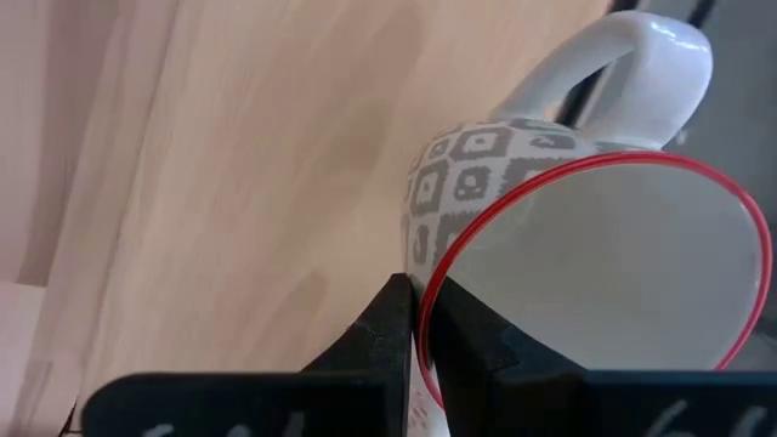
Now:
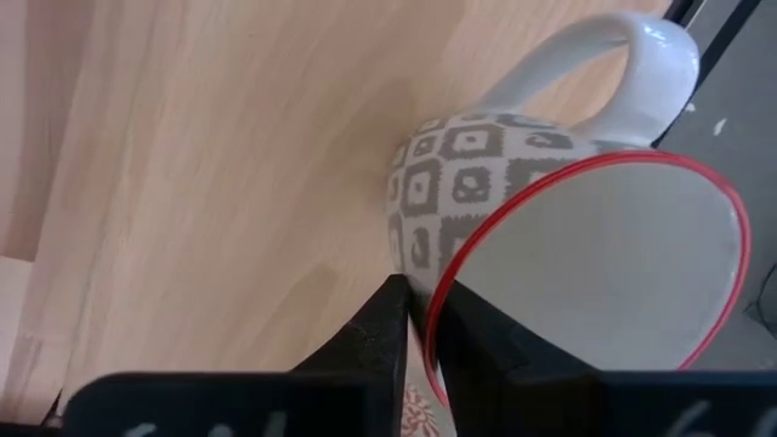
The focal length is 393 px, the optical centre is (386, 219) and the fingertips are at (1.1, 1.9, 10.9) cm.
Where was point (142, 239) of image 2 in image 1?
[152, 254]
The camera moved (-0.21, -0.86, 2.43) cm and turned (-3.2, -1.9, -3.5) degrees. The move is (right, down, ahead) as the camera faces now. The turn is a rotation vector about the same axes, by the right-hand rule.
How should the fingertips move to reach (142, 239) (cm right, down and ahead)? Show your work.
Match in image 1: (152, 254)
Lens distortion: small
With the camera's turn undone = (152, 254) rotated by (3.2, 1.9, 3.5) degrees = (169, 218)
Parallax in x = 169 - 142 = 27 px
Pixels from centre = 169 - 386 = -217 px
Depth = (focal length * move right - pixels from centre * move ahead) / parallax = (393 * (-0.21) - (-217) * 2.43) / 27 = (-82.53 - (-527.31)) / 27 = 444.78 / 27 = 16.5 cm
Right of the camera = (x - centre x) * depth / focal length = (142 - 386) * 16.5 / 393 = -10.2 cm
Down from the camera = (y - centre y) * depth / focal length = (239 - 219) * 16.5 / 393 = 0.8 cm
Offset = (right, down, depth) - fingertips = (-10.2, 0.8, 16.5) - (1.1, 1.9, 10.9) = (-11.3, -1.1, 5.6) cm
Between the fingers? no
